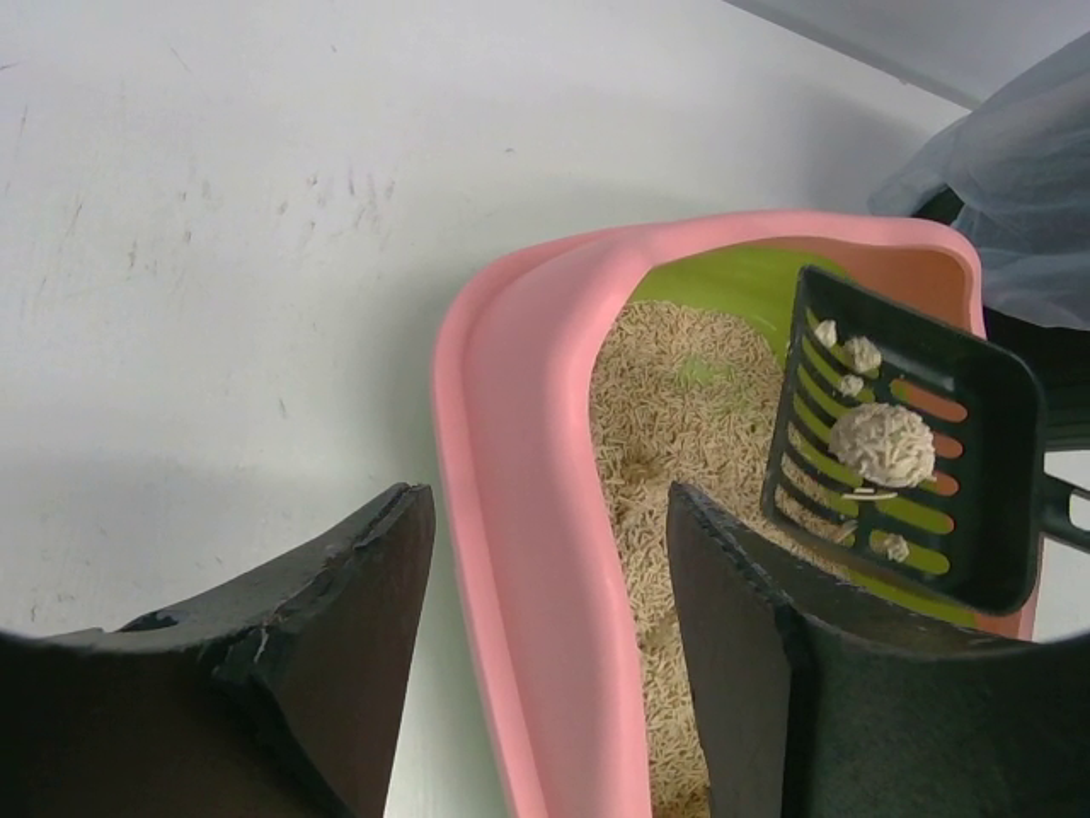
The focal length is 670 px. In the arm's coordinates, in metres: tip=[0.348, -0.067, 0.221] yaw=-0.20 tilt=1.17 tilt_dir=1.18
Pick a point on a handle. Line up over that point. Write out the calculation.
Handle: pixel (1058, 493)
Going straight down, the gripper lands at: (382, 544)
Offset right in the picture: about 0.213 m
Offset up in the picture: about 0.016 m
Picture right, in the arm's axes = (cos(yaw), sin(yaw)) = (cos(-0.20), sin(-0.20)) = (0.980, -0.199)
Picture up, in the arm's axes = (-sin(yaw), cos(yaw)) = (0.199, 0.980)
Move = offset right * picture right + offset up * picture up = 0.213 * (0.980, -0.199) + 0.016 * (0.199, 0.980) = (0.212, -0.027) m
Target = tip + move = (0.348, -0.067) + (0.212, -0.027) = (0.560, -0.094) m
Distance to move = sqrt(0.212^2 + (-0.027)^2) = 0.214 m
Lined up already (within 0.02 m)? 0.214 >= 0.02, so no
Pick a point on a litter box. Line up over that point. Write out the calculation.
Litter box: pixel (550, 626)
Going straight down, the gripper lands at: (382, 544)
Offset right in the picture: about 0.040 m
Offset up in the picture: about -0.033 m
Picture right, in the arm's axes = (cos(yaw), sin(yaw)) = (cos(-0.20), sin(-0.20)) = (0.980, -0.199)
Picture up, in the arm's axes = (-sin(yaw), cos(yaw)) = (0.199, 0.980)
Move = offset right * picture right + offset up * picture up = 0.040 * (0.980, -0.199) + (-0.033) * (0.199, 0.980) = (0.033, -0.040) m
Target = tip + move = (0.348, -0.067) + (0.033, -0.040) = (0.381, -0.107) m
Distance to move = sqrt(0.033^2 + (-0.040)^2) = 0.052 m
Lined up already (within 0.02 m)? 0.052 >= 0.02, so no
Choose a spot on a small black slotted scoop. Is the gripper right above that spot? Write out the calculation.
Small black slotted scoop: pixel (975, 524)
Going straight down, the gripper lands at: (382, 544)
Offset right in the picture: about 0.190 m
Offset up in the picture: about 0.005 m
Picture right, in the arm's axes = (cos(yaw), sin(yaw)) = (cos(-0.20), sin(-0.20)) = (0.980, -0.199)
Picture up, in the arm's axes = (-sin(yaw), cos(yaw)) = (0.199, 0.980)
Move = offset right * picture right + offset up * picture up = 0.190 * (0.980, -0.199) + 0.005 * (0.199, 0.980) = (0.187, -0.033) m
Target = tip + move = (0.348, -0.067) + (0.187, -0.033) = (0.535, -0.100) m
Distance to move = sqrt(0.187^2 + (-0.033)^2) = 0.190 m
Lined up (within 0.02 m)? 0.190 >= 0.02, so no
